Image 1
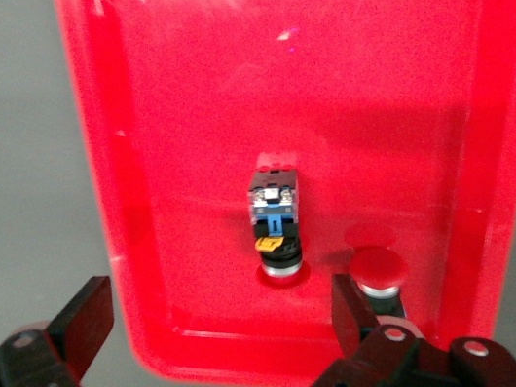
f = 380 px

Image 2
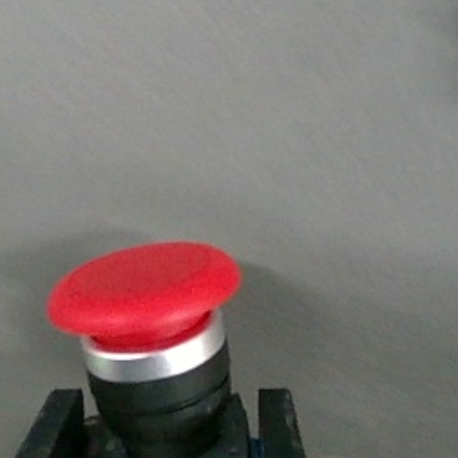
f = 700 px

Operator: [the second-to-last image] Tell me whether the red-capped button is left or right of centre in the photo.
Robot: right
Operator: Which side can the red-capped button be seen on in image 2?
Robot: left
